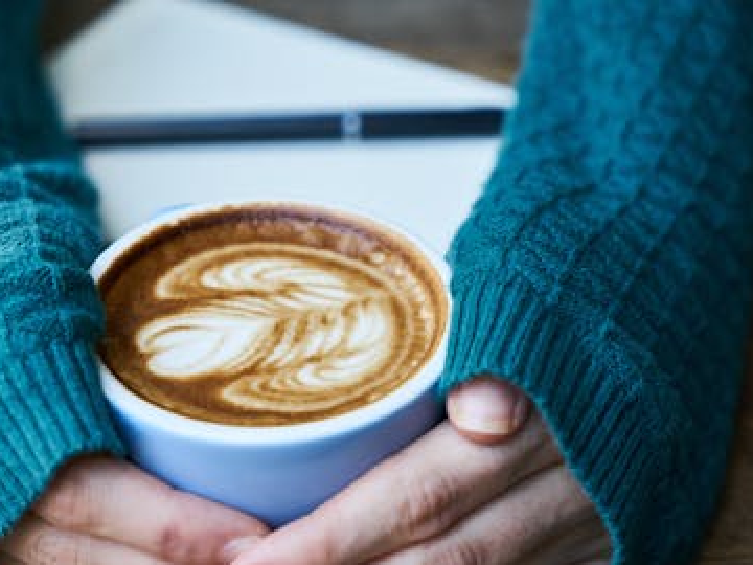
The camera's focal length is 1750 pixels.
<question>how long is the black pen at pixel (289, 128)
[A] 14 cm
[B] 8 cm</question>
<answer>[A] 14 cm</answer>
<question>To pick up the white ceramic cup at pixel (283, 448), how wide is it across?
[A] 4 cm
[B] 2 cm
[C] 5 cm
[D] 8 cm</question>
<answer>[D] 8 cm</answer>
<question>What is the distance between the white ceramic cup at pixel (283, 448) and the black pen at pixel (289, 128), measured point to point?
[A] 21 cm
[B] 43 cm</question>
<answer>[A] 21 cm</answer>
